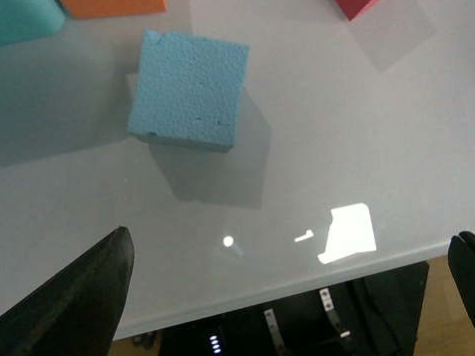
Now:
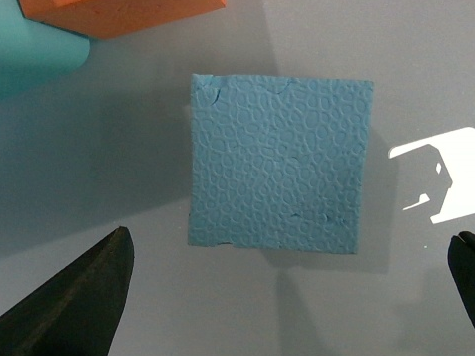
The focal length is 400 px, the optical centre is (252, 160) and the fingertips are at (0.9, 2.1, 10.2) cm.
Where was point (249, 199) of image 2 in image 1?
[171, 105]
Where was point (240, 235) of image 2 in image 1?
[162, 128]
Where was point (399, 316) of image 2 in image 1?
[268, 241]
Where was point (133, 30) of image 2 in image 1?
[98, 15]
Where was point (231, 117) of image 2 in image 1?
[165, 54]
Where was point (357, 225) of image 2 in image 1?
[235, 128]
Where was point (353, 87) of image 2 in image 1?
[238, 47]
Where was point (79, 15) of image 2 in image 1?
out of view
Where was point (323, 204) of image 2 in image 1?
[216, 113]
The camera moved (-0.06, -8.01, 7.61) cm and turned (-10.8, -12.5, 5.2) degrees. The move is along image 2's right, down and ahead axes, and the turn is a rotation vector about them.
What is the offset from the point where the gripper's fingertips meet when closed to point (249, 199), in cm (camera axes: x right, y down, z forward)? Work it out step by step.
Match in image 1: (171, 105)
Lens distortion: small
Corrected for the turn = (171, 105) rotated by (10.8, 12.5, -5.2) degrees = (250, 31)
Disparity in y = 31 - 199 = -168 px
Pixels from centre = 31 - 160 = -129 px
Depth = (focal length × move down - pixels from centre × move ahead) / disparity = (400 × (-8.01) - (-129) × 7.61) / (-168) = (-3204 - (-981.69)) / (-168) = -2222.31 / (-168) = 13.2 cm
Right of the camera = (x - centre x) × depth / focal length = (249 - 252) × 13.2 / 400 = -0.1 cm
Down from the camera = (y - centre y) × depth / focal length = (199 - 160) × 13.2 / 400 = 1.3 cm
From the fingertips = (right, down, depth) - fingertips = (-0.1, 1.3, 13.2) - (0.9, 2.1, 10.2) = (-1.0, -0.8, 3.0) cm
Between the fingers? no
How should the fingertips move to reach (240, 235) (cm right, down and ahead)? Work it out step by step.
Match in image 1: (162, 128)
Lens distortion: small
Corrected for the turn = (162, 128) rotated by (10.8, 12.5, -5.2) degrees = (243, 56)
Disparity in y = 56 - 235 = -179 px
Pixels from centre = 56 - 160 = -104 px
Depth = (focal length × move down - pixels from centre × move ahead) / disparity = (400 × (-8.01) - (-104) × 7.61) / (-179) = (-3204 - (-791.44)) / (-179) = -2412.56 / (-179) = 13.5 cm
Right of the camera = (x - centre x) × depth / focal length = (240 - 252) × 13.5 / 400 = -0.4 cm
Down from the camera = (y - centre y) × depth / focal length = (235 - 160) × 13.5 / 400 = 2.5 cm
From the fingertips = (right, down, depth) - fingertips = (-0.4, 2.5, 13.5) - (0.9, 2.1, 10.2) = (-1.3, 0.4, 3.3) cm
Between the fingers? no
